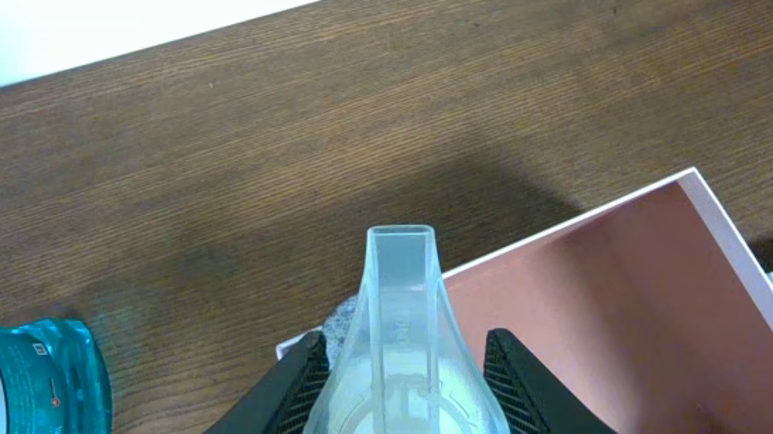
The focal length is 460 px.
### Pushing the bottle at (36, 402) leftward: does that bring it nearer the image centre?
No

### Would a gripper entering from the left border of the photo reach the bottle at (36, 402) sooner than one entering from the right border?
Yes

